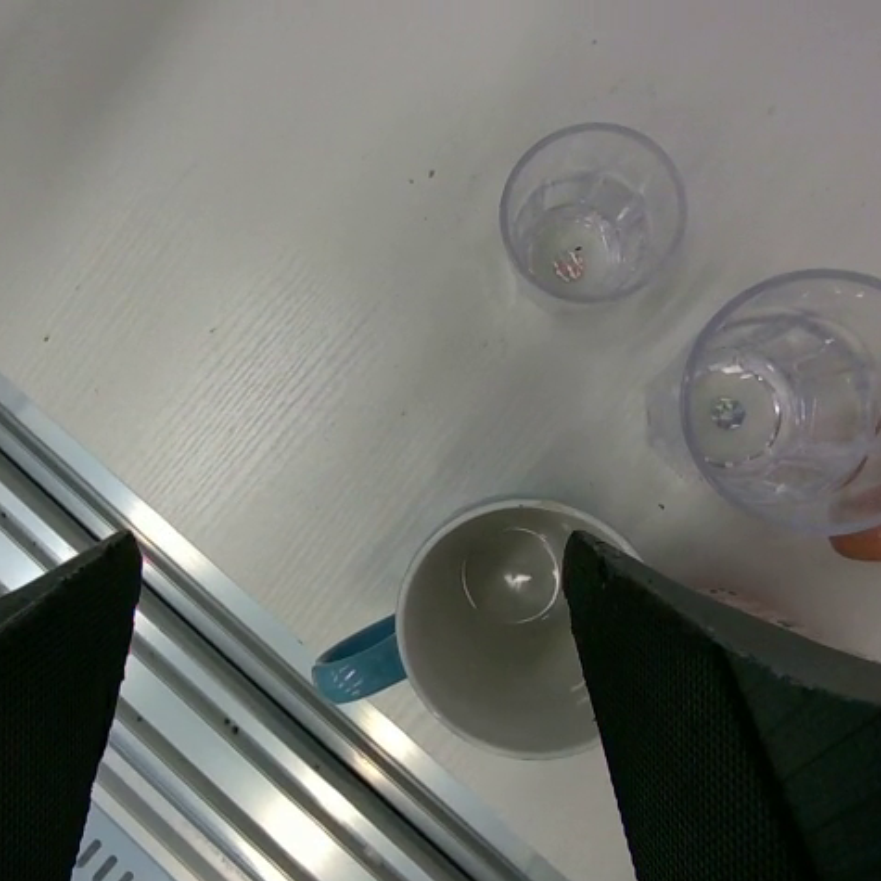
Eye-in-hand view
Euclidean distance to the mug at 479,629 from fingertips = 0.17 metres.
